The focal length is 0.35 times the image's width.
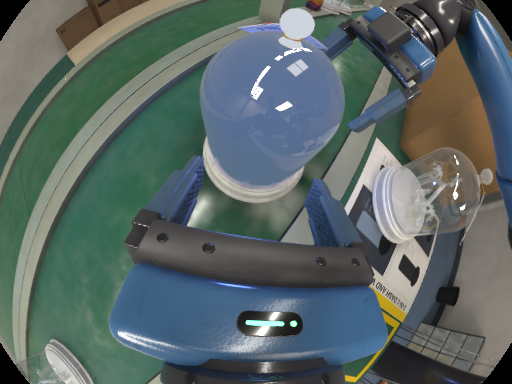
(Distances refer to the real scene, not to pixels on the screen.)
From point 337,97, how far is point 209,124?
0.343 ft

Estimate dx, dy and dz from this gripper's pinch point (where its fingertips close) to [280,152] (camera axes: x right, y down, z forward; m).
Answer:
(0.017, -0.020, -0.023)

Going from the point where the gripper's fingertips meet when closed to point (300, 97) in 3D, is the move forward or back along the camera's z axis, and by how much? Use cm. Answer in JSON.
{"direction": "back", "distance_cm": 5.3}

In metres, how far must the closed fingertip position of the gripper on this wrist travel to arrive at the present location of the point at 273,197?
0.11

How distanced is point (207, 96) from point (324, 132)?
0.09 m

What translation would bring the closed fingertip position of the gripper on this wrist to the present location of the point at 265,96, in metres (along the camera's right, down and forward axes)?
(0.004, -0.050, -0.053)

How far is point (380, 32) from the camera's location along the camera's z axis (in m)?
0.09

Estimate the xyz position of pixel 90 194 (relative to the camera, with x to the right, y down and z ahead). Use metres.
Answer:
(-0.296, 0.004, 0.223)

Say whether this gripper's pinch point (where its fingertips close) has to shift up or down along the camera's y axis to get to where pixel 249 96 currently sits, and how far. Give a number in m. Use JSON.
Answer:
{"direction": "up", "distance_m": 0.051}

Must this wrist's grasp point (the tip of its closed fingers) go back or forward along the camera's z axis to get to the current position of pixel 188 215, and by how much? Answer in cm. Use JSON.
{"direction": "back", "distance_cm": 3.8}

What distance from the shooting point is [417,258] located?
27.7 centimetres

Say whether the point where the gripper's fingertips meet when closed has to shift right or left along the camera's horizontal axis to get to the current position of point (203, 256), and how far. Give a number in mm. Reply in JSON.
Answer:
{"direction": "left", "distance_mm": 19}

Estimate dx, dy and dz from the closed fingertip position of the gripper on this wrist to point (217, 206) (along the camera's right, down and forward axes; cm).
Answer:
(-5.7, 3.0, 10.0)

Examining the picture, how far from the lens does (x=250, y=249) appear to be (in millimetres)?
63

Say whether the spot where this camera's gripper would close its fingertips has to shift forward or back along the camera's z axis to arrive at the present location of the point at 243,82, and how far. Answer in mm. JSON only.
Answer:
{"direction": "back", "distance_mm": 54}

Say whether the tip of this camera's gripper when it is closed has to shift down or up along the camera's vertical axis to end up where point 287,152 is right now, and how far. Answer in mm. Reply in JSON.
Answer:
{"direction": "up", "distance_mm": 20}

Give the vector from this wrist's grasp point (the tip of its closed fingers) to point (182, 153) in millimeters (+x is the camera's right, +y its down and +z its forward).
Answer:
(-118, -52, 110)

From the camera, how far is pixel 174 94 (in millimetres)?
288

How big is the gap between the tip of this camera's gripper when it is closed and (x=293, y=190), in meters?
0.13

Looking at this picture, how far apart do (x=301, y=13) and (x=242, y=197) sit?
0.22 m
